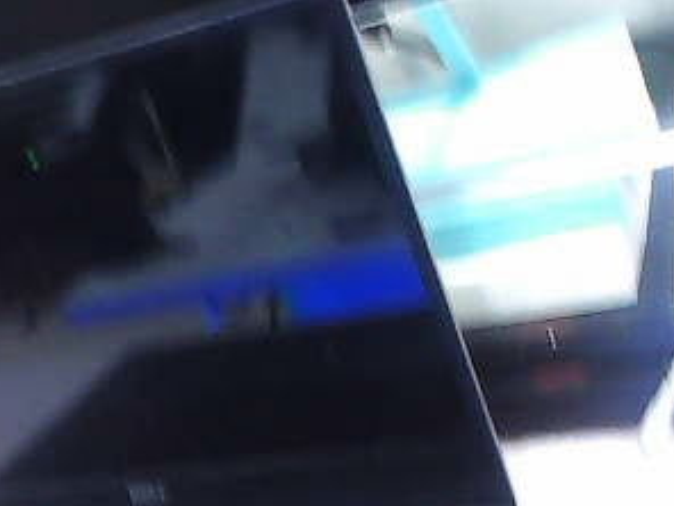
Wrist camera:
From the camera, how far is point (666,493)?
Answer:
40.7 cm.
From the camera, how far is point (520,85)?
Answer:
55.6 cm.
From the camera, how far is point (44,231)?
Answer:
40.9 cm.
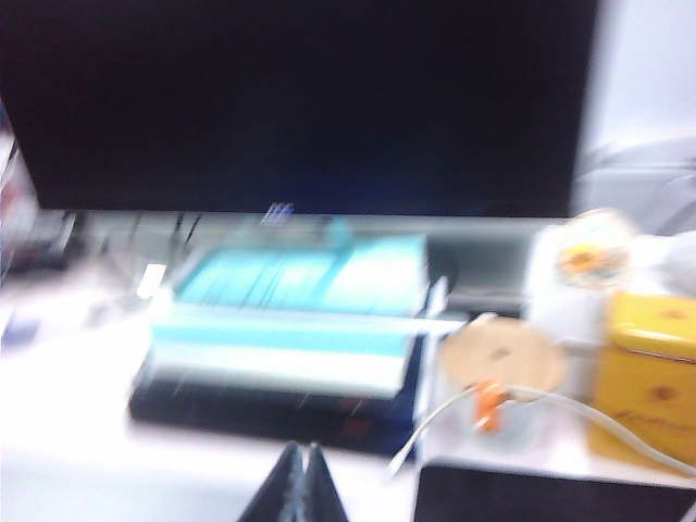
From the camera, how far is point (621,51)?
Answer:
54.7 cm.
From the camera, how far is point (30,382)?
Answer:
58.5 cm.
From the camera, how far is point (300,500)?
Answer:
8.4 cm.
